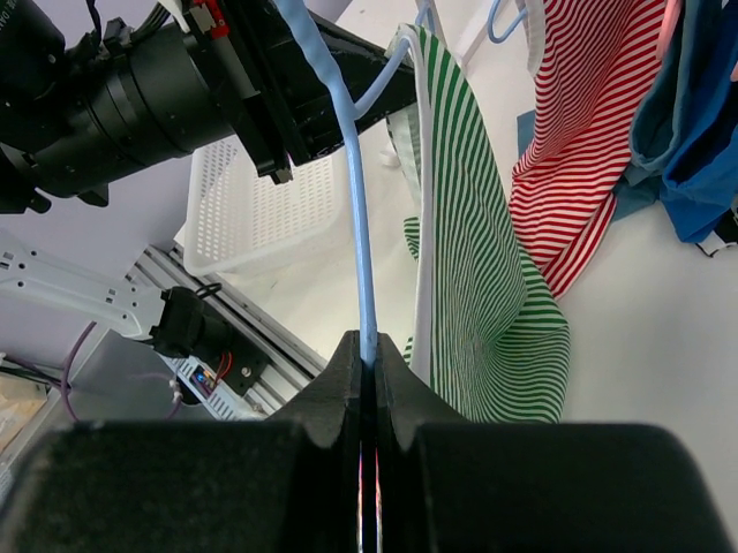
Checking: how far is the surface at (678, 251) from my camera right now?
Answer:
The depth is 488 millimetres.
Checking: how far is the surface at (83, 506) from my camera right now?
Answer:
The depth is 30 millimetres.
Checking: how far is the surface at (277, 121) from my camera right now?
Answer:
The depth is 219 millimetres.
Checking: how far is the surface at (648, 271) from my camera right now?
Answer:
The depth is 493 millimetres.
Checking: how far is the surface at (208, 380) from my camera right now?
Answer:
The depth is 685 millimetres.
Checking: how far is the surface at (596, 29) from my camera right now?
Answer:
The depth is 385 millimetres.
